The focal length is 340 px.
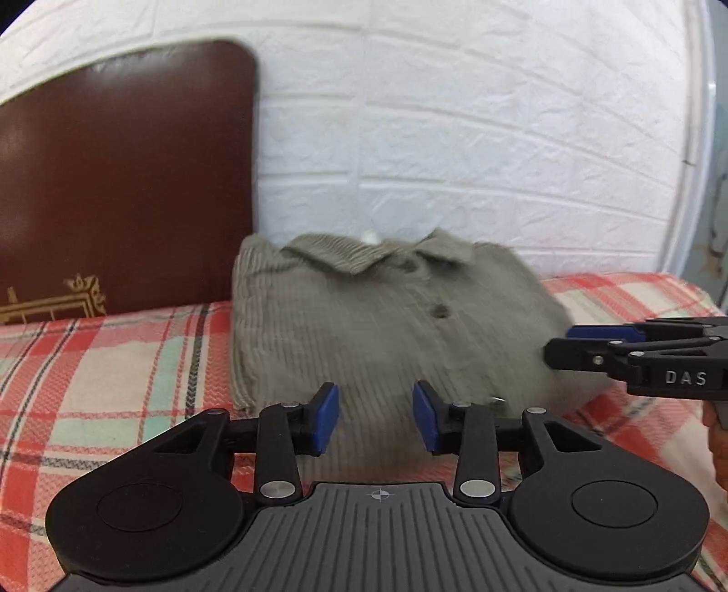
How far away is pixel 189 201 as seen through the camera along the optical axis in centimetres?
24.1

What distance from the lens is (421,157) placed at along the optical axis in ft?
0.988

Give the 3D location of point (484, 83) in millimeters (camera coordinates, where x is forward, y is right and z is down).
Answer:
(276, 109, -225)

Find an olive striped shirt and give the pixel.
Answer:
[387,313]

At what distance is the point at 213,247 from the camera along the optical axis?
0.266m

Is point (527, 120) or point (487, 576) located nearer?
point (487, 576)

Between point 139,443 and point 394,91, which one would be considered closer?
point 139,443

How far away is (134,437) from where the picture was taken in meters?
0.150

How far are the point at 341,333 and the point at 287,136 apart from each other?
17.9cm

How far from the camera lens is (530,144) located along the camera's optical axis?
0.325m

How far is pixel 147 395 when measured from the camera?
181mm

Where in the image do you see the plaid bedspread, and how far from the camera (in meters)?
(113, 373), 0.188 meters

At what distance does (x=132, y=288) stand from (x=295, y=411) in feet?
0.846

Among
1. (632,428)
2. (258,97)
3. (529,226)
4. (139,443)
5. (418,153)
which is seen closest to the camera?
(139,443)

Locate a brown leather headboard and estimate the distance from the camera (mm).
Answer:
(122, 181), 210 mm

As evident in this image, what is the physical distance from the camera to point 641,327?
0.184m

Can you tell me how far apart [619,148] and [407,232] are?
0.361 meters

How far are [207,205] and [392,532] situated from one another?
0.902 ft

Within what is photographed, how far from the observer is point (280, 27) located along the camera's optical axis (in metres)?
0.201

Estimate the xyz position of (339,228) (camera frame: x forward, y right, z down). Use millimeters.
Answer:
(313, -35, -73)
